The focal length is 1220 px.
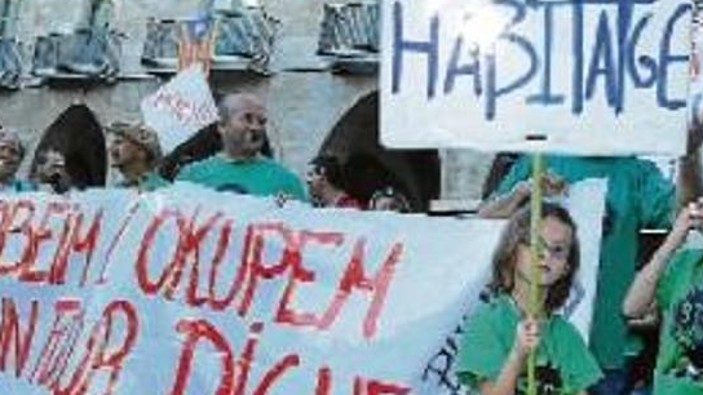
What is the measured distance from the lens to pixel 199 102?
8448 mm

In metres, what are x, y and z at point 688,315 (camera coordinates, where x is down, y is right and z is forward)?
(0.32, 0.91, 3.25)

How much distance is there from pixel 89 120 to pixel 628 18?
20090 millimetres

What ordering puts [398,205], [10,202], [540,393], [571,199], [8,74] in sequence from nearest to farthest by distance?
[540,393] < [571,199] < [10,202] < [398,205] < [8,74]

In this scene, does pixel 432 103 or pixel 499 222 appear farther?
pixel 499 222

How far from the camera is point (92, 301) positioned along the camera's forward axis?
5.09m

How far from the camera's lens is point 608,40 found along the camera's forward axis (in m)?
3.00

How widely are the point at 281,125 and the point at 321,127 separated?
81 cm

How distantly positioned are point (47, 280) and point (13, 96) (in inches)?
684

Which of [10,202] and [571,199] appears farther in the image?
[10,202]

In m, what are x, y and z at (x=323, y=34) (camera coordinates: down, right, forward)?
(-2.23, -0.38, 16.79)

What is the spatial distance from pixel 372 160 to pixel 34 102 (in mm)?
6757

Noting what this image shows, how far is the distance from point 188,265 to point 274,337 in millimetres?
583

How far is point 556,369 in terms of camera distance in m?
2.88

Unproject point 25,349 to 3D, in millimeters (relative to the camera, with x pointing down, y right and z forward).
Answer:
(672, -1440, 5423)

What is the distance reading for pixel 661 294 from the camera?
342 centimetres

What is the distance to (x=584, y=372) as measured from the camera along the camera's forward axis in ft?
9.46

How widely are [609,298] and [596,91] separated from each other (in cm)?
102

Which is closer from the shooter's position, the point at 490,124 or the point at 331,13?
the point at 490,124

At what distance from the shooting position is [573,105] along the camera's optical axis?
2.95 metres

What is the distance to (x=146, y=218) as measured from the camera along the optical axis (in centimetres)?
501

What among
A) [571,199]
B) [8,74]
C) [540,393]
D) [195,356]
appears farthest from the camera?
[8,74]

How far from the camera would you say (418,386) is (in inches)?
157
